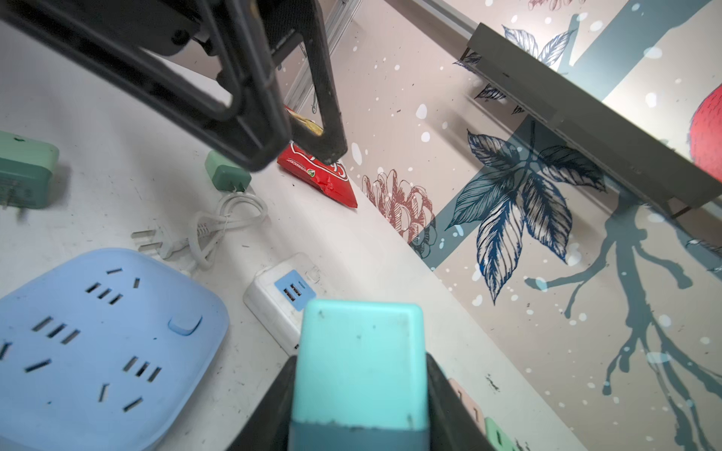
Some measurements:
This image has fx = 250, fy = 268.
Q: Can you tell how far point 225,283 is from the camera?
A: 23.6cm or so.
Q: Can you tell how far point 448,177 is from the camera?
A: 62.4cm or so.
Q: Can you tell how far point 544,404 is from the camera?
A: 49.0cm or so.
